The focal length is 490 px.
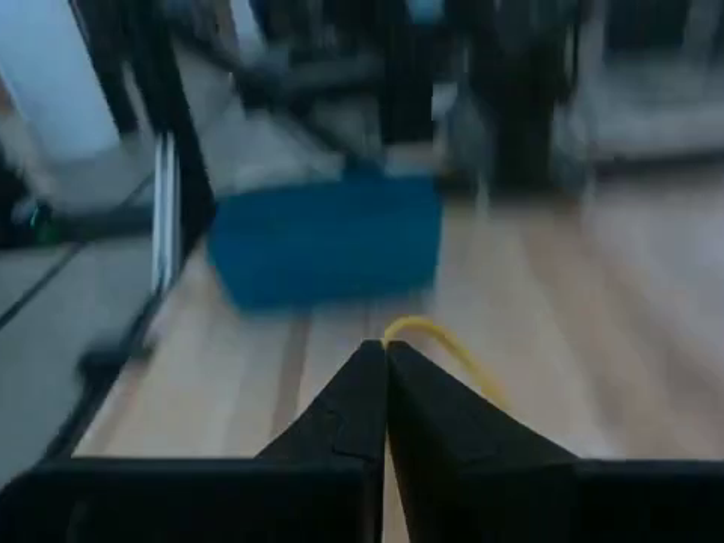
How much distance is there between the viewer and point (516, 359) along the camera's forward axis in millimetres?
321

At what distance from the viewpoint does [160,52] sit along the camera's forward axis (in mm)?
451

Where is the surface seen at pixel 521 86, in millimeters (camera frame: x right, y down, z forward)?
(154, -179, 482)

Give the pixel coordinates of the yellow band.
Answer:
(435, 340)

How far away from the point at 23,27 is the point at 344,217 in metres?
3.749

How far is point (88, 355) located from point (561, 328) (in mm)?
351

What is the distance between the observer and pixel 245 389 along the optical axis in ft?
1.074

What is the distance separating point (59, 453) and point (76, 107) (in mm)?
3829

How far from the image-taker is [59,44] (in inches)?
125.52

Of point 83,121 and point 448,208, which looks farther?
point 83,121

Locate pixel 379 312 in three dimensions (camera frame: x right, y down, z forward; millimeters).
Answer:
(13, 32, 381)

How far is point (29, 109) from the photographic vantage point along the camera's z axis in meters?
3.307

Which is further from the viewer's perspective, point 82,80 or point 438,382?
point 82,80

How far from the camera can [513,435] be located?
2.58 inches

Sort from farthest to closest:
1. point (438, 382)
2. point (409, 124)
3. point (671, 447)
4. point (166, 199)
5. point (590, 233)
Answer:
point (409, 124) → point (166, 199) → point (590, 233) → point (671, 447) → point (438, 382)

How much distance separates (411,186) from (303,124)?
131 millimetres

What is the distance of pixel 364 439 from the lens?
0.206 feet

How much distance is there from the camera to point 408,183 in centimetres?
43.9
